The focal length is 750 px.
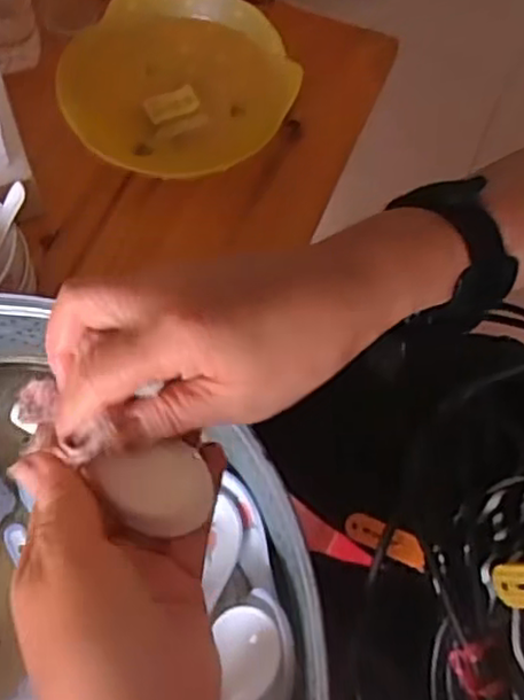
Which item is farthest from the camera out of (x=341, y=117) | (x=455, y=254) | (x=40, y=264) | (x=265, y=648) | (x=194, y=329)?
(x=341, y=117)

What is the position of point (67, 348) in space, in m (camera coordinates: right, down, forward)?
(-0.087, -0.001, 0.332)

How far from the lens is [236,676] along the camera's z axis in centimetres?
45.1

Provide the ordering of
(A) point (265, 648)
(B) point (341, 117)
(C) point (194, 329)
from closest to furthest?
(C) point (194, 329), (A) point (265, 648), (B) point (341, 117)

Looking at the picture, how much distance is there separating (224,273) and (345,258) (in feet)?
0.178

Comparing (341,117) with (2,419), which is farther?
(341,117)

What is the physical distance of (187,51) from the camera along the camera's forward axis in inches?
23.96

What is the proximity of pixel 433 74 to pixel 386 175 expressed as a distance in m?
0.272

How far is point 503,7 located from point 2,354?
5.726 ft

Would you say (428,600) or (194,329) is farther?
(428,600)

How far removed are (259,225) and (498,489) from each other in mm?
279

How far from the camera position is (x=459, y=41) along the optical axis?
177.6cm

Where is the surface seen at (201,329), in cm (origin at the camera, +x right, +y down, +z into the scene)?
(-2.5, -0.9, 30.3)

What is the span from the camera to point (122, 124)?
1.899 ft

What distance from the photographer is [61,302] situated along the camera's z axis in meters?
0.323

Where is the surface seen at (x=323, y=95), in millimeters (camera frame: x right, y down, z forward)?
(54, -221, 634)

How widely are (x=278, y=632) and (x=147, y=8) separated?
477 mm

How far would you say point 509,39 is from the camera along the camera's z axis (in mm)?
1924

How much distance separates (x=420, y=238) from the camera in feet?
1.138

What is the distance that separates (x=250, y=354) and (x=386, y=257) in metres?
0.077

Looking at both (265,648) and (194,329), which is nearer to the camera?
(194,329)

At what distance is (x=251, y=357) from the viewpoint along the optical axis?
30.8 centimetres

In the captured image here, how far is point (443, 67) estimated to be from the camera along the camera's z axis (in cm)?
175.7
